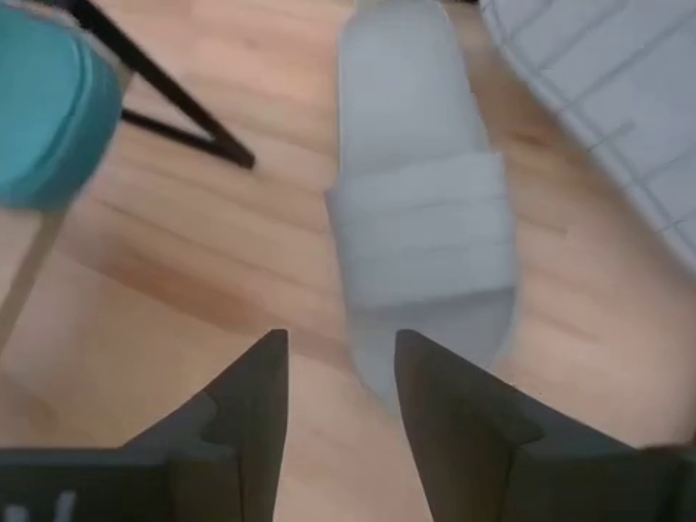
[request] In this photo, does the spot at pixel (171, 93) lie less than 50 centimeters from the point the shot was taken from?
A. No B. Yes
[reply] B
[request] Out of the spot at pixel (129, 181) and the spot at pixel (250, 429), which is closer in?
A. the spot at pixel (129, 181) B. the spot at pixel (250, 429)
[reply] B
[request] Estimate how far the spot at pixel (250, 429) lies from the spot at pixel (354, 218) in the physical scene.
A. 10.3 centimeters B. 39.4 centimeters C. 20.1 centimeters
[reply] C
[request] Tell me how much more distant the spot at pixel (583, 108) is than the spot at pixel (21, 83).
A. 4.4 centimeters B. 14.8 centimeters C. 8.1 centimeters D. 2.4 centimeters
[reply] C
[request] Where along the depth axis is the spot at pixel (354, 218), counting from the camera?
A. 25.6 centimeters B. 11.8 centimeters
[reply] A
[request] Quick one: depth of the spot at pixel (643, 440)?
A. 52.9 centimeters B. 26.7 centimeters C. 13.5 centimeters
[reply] B
